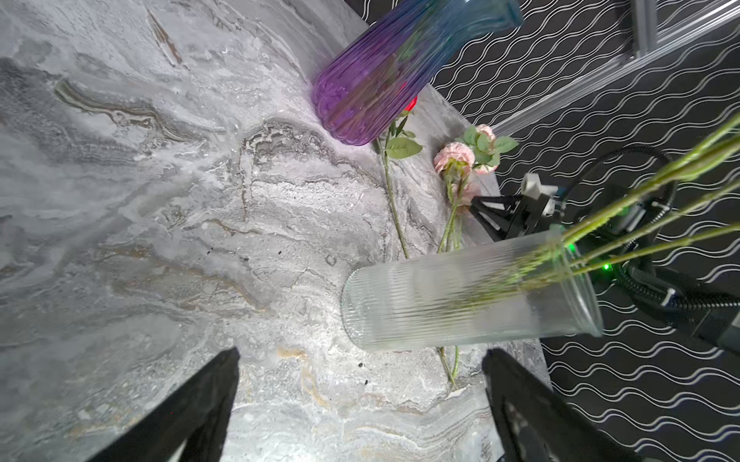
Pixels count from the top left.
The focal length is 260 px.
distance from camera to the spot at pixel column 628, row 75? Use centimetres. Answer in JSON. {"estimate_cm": 66}
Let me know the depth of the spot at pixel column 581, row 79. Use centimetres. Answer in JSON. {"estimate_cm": 71}
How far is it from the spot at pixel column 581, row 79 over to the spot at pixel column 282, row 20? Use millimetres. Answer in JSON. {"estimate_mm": 801}
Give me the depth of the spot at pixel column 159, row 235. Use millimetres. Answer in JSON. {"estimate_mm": 186}
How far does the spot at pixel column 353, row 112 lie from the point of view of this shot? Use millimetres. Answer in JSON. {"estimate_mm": 310}
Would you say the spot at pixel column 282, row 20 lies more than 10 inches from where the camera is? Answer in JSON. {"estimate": true}
